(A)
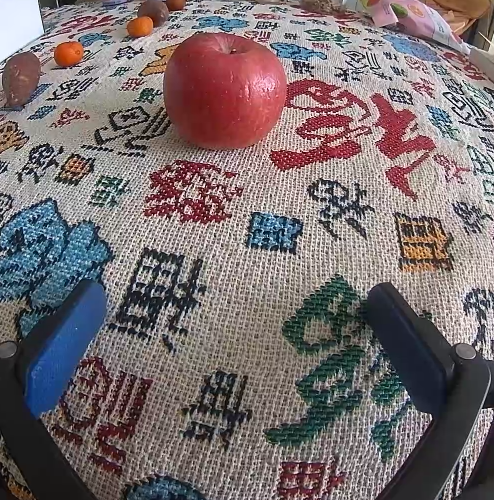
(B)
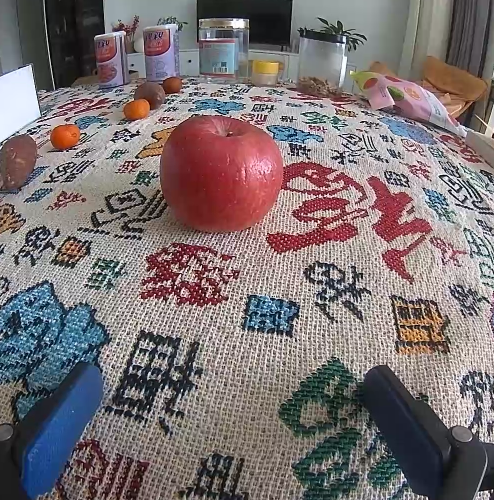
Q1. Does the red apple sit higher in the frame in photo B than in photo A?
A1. no

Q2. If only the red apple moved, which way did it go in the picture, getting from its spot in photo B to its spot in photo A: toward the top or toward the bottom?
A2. toward the top

